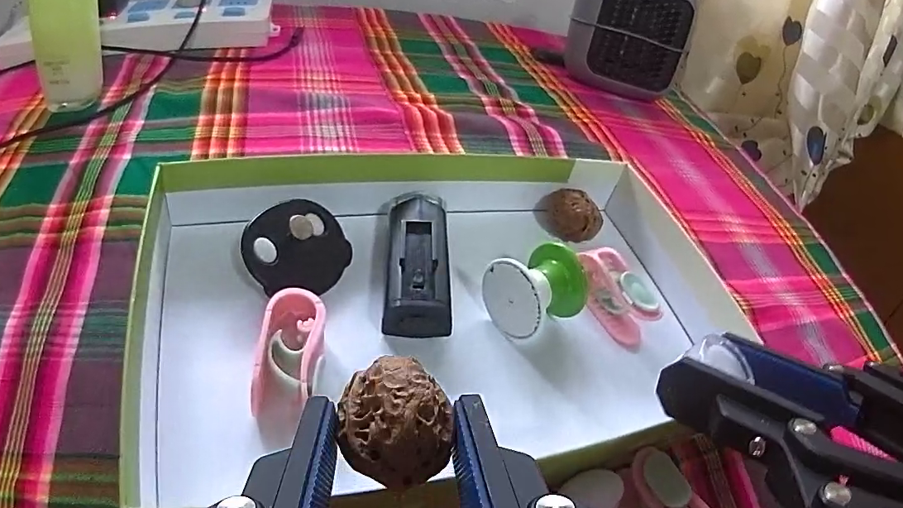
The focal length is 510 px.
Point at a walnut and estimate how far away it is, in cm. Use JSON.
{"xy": [394, 419], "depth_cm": 10.4}
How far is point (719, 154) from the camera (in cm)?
39.0
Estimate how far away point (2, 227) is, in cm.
20.2
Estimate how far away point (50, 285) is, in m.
0.19
